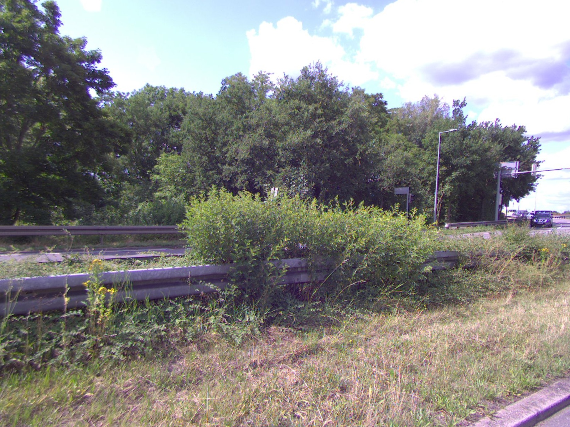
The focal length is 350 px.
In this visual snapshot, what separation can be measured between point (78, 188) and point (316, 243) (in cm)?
1496

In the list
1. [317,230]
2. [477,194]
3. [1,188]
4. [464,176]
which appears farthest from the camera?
[477,194]

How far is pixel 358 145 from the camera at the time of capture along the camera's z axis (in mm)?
21992

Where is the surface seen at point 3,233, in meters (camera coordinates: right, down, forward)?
(-10.69, 0.75, 12.84)

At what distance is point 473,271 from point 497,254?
3.58ft

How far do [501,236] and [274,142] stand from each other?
17.3 metres

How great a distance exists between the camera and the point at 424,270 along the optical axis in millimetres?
5682

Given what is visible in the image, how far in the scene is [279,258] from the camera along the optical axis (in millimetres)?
4185

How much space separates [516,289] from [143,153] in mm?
39067

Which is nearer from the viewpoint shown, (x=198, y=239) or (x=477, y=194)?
(x=198, y=239)

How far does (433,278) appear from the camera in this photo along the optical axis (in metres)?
5.43

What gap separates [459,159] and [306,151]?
59.9 feet

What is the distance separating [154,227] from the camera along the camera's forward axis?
47.0 ft

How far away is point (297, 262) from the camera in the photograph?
4.34 m

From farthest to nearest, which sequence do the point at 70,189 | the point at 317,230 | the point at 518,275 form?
the point at 70,189 > the point at 518,275 > the point at 317,230

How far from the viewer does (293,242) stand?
4.46 meters

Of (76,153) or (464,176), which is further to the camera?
(464,176)

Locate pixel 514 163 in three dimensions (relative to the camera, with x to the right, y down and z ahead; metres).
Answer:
(26.03, -5.46, 41.19)

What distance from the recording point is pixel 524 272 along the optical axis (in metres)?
6.40

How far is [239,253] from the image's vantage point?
374 cm

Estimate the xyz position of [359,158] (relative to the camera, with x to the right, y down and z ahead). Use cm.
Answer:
(481, -342, 2293)

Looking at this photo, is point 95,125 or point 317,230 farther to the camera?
point 95,125

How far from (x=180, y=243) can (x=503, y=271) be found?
579cm
